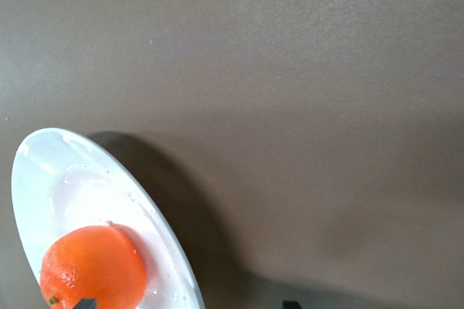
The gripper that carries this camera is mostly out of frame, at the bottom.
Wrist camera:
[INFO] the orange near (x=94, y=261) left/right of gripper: Left.
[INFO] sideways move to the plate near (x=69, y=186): 4.1 inches left.
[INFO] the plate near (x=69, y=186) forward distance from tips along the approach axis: 3.9 inches.
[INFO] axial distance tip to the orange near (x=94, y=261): 1.7 inches.
